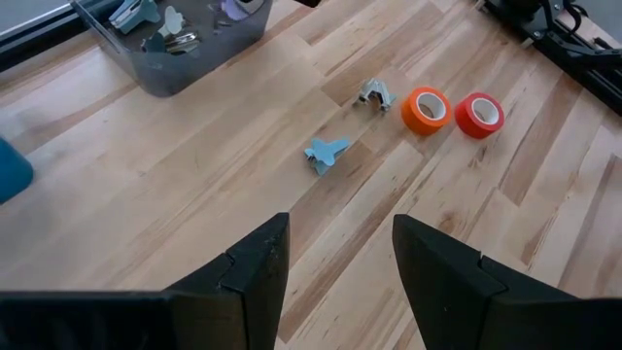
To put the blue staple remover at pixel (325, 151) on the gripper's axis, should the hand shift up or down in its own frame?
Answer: down
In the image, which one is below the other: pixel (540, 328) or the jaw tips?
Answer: pixel (540, 328)
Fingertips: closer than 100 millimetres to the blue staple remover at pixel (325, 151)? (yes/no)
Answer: no
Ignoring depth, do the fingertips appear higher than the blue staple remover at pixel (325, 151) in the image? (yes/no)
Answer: no
